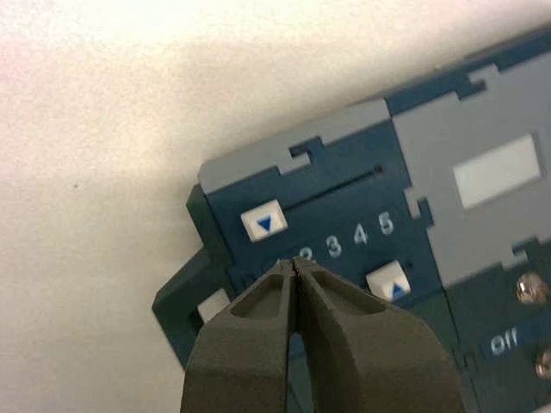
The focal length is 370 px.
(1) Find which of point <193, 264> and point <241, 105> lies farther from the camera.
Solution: Point <241, 105>
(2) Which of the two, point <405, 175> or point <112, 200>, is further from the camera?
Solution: Point <112, 200>
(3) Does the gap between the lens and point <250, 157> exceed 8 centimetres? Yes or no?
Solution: Yes
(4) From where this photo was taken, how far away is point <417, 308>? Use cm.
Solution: About 20.6 centimetres
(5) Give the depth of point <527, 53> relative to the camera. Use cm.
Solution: About 19.3 centimetres
